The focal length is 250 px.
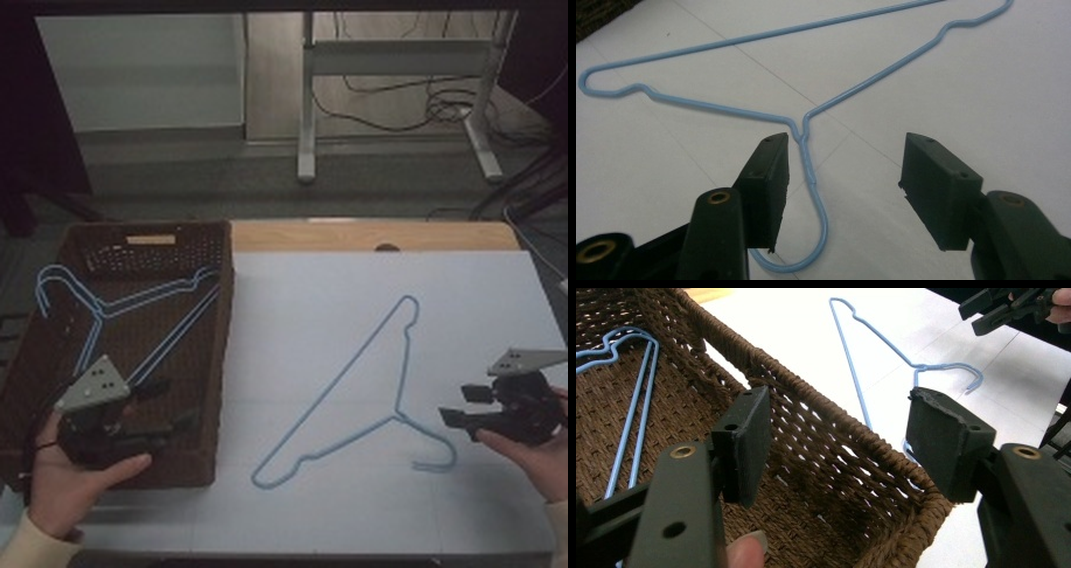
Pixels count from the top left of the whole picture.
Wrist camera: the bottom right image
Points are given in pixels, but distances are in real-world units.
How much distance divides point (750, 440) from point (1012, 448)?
80 millimetres

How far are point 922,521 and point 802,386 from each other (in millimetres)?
97

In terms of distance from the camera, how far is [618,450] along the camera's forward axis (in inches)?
8.84

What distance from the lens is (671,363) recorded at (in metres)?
0.308

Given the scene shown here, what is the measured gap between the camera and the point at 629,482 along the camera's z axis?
0.692ft

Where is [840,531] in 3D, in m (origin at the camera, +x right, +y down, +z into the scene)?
(0.014, 0.086, 0.211)

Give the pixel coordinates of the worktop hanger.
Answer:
(850,363)

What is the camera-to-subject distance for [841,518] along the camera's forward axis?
195 millimetres

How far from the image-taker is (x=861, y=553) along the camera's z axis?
0.201 metres

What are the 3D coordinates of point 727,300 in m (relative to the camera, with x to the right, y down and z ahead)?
(-0.161, -0.214, 0.421)

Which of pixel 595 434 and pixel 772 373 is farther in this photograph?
pixel 595 434

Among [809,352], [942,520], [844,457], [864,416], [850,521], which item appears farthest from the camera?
[809,352]

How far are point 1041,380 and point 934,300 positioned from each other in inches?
10.34

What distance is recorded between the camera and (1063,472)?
2.57 inches

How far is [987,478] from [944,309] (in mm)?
541

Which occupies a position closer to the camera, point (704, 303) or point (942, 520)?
point (942, 520)

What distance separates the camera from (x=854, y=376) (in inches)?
13.52

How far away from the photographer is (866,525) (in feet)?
0.566
